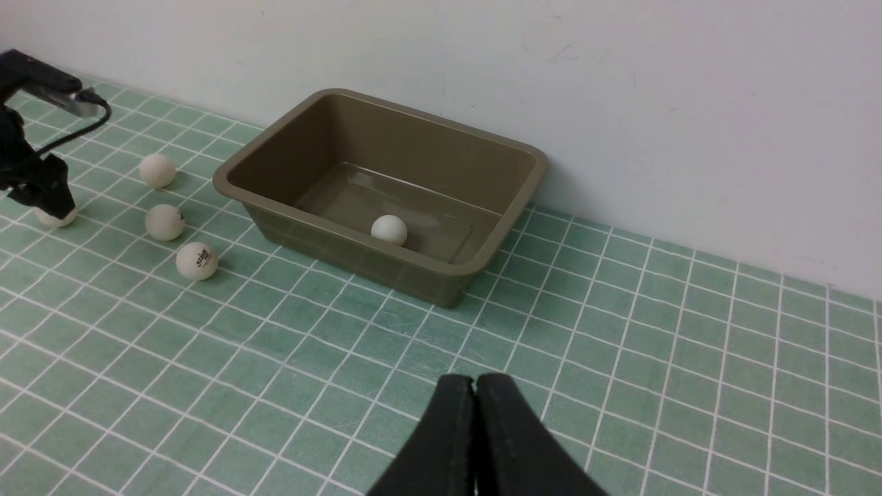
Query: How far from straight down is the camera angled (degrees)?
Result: 46
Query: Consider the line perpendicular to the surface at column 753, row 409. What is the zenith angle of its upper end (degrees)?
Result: 0
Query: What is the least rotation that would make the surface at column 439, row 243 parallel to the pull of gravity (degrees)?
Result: 90
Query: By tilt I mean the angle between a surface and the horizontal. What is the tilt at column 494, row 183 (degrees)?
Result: 87
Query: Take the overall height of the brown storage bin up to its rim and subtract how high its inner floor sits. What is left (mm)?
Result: 92
